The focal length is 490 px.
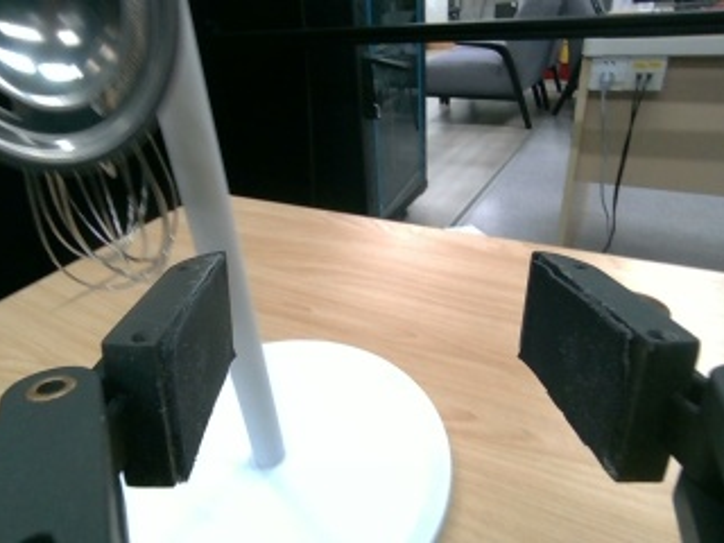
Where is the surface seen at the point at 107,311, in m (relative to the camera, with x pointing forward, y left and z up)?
(0.452, 0.238, -0.037)

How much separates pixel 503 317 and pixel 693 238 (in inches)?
70.07

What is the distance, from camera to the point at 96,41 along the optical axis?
15.3 cm

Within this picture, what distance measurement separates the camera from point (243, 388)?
0.248m

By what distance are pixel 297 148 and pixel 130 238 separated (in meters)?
0.949

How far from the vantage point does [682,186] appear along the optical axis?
135.4 centimetres

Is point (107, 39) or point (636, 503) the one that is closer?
point (107, 39)

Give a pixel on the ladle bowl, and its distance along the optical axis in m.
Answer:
(30,69), 0.151 m

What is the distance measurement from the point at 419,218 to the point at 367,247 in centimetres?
161.3

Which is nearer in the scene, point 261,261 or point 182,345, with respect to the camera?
point 182,345

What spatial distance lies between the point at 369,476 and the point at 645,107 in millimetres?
1372

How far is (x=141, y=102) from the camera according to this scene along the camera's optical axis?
0.507 ft

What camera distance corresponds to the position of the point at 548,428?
0.303m

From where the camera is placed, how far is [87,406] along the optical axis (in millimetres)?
62

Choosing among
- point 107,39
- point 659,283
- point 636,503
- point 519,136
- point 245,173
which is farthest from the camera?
point 519,136

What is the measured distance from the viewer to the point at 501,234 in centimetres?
191.6

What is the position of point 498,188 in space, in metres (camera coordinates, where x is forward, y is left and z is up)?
(2.297, -0.634, 0.383)

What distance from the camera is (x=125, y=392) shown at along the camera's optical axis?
6.9 centimetres
